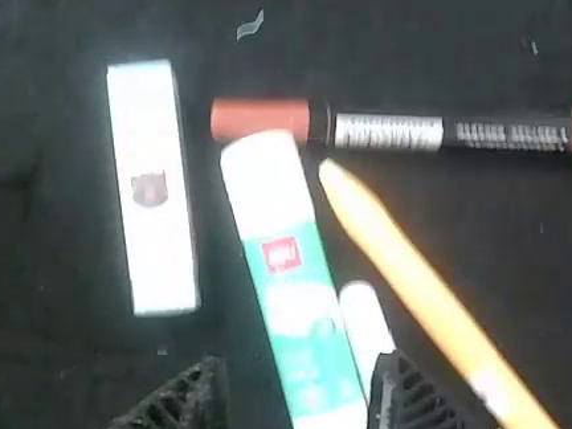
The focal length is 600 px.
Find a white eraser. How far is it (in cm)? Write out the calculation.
Location: (152, 188)
Edges: (138, 62), (167, 313)
Size in pixels = √((167 − 138)² + (313 − 62)²) = 253 px
Physical size ≈ 6.3 cm
Distance from the camera = focal length × physical size ÷ size in pixels = 600 × 6.3 ÷ 253 = 14.9 cm
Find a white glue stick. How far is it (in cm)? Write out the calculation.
Location: (291, 333)
Edges: (261, 310), (334, 290)
Size in pixels = √((334 − 261)² + (310 − 290)²) = 76 px
Physical size ≈ 1.9 cm
Distance from the camera = focal length × physical size ÷ size in pixels = 600 × 1.9 ÷ 76 = 15.0 cm
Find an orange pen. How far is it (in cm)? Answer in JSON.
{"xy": [457, 346], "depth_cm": 15.9}
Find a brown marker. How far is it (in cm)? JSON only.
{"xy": [457, 126], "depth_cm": 16.6}
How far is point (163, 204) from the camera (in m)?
0.15
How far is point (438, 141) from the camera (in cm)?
16.6
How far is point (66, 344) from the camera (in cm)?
16.7
